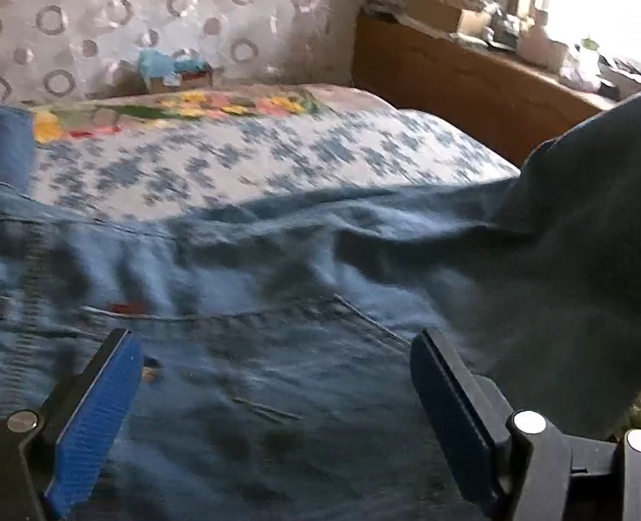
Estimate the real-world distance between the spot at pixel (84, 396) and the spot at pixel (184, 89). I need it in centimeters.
184.8
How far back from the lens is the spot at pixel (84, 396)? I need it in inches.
3.0
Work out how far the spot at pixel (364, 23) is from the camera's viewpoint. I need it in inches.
78.3
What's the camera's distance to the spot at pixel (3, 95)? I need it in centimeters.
149.4
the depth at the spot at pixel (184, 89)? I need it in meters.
1.677
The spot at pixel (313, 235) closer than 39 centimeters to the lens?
yep
